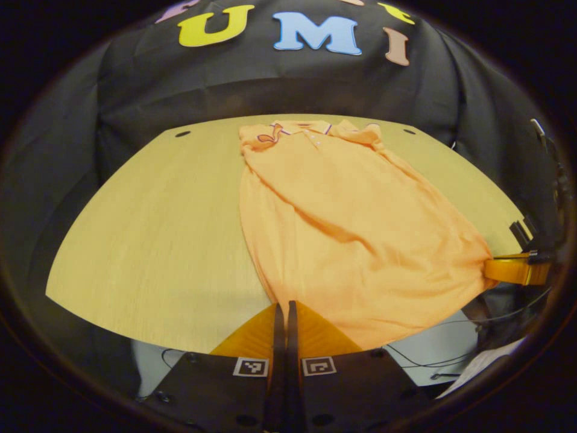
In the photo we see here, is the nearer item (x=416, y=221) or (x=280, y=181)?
(x=416, y=221)

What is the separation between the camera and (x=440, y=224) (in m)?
0.22

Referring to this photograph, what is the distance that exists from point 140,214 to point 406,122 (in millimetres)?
1080

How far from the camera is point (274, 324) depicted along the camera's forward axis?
0.355 ft

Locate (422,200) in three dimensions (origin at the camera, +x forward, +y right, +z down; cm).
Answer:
(25.7, 21.7, -3.1)

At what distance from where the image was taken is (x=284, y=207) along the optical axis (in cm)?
25.0

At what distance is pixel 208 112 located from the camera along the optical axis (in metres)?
0.66

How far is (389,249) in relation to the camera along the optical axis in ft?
0.62

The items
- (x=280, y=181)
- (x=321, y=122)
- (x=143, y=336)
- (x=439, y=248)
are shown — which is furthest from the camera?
(x=321, y=122)

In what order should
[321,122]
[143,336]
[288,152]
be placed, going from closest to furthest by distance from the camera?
[143,336] → [288,152] → [321,122]

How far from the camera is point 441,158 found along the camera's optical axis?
1.392ft

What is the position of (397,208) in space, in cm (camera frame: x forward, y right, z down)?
(24.5, 15.6, -1.4)

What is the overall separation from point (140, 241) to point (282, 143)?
14.45 inches

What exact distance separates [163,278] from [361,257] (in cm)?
21.4

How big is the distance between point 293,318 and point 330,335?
0.03 m

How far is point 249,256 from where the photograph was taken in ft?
0.64

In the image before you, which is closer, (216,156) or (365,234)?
(365,234)

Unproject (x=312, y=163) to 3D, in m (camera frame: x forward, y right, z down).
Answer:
(0.340, 0.044, -0.111)

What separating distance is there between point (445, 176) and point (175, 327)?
573 mm

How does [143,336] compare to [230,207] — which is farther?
[230,207]

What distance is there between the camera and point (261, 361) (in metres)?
0.06

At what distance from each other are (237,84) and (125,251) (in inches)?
30.10

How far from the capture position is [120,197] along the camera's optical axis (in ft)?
0.93
